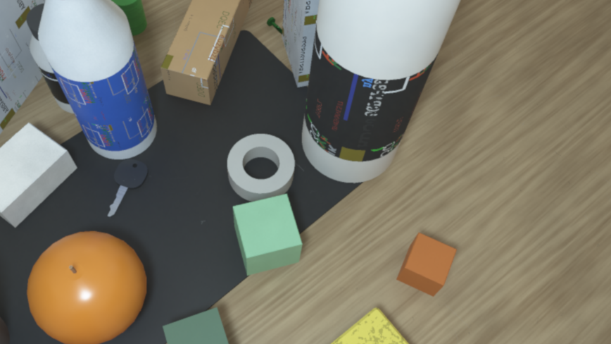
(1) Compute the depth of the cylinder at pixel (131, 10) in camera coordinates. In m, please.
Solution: approximately 0.567 metres
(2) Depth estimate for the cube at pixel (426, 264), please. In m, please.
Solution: approximately 0.475 metres
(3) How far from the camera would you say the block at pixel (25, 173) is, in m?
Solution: approximately 0.483 metres
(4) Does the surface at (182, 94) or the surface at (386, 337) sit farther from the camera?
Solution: the surface at (182, 94)
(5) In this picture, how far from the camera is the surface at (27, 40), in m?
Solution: approximately 0.527 metres
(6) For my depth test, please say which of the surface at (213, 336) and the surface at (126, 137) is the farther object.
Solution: the surface at (126, 137)
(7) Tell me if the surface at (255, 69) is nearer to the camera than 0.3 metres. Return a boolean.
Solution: false
